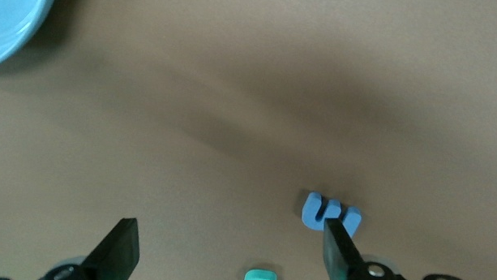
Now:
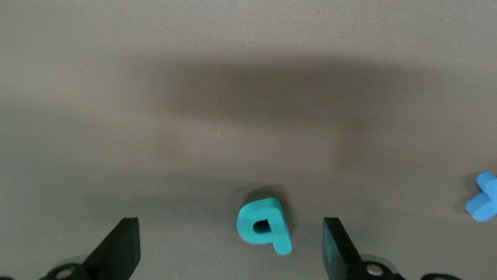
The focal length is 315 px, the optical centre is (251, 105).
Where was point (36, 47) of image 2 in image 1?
[155, 132]
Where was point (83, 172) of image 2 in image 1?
[153, 211]
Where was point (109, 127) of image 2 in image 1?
[182, 193]
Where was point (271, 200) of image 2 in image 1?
[271, 273]
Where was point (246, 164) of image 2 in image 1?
[264, 246]
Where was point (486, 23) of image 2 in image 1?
[449, 225]
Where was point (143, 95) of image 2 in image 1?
[213, 184]
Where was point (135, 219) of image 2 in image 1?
on the gripper
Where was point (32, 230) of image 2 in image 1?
[103, 231]
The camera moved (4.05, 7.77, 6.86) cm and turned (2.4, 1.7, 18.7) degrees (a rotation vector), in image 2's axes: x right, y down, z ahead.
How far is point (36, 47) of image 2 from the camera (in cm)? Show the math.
Match in image 1: (155, 132)
Lens distortion: small
Corrected for the turn = (155, 132) rotated by (-2.4, -1.7, -18.7) degrees = (160, 177)
Disparity in y = 177 - 47 = 130 px
Pixels from centre = 177 - 105 = 72 px
Depth = (focal length * move down - pixels from centre * move ahead) / disparity = (315 * 7.77 - 72 * 6.86) / 130 = (2447.55 - 493.92) / 130 = 1953.63 / 130 = 15.0 cm
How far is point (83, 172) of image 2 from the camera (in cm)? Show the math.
Match in image 1: (153, 211)
Lens distortion: small
Corrected for the turn = (153, 211) rotated by (-2.4, -1.7, -18.7) degrees = (184, 255)
Disparity in x = 184 - 83 = 101 px
Pixels from centre = 184 - 251 = -67 px
Depth = (focal length * move right - pixels from centre * move ahead) / disparity = (315 * 4.05 - (-67) * 6.86) / 101 = (1275.75 - (-459.62)) / 101 = 1735.37 / 101 = 17.2 cm
